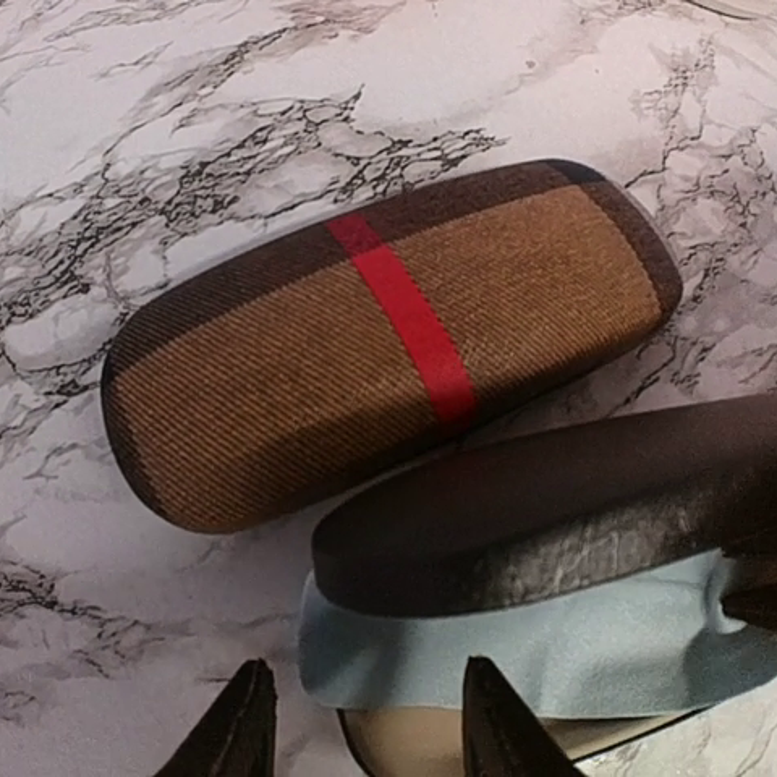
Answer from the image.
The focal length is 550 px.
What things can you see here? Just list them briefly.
Two cases, a light blue cloth, a marbled surface, gripper fingers
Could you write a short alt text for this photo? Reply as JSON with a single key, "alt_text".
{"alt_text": "A brown case with a red stripe on a marbled surface, beside a dark brown case and a light blue cloth, with dark gripper fingers at the bottom edge."}
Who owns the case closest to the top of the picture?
Can't tell from the photo
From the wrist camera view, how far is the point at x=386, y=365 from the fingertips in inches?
approximately 2.5 inches
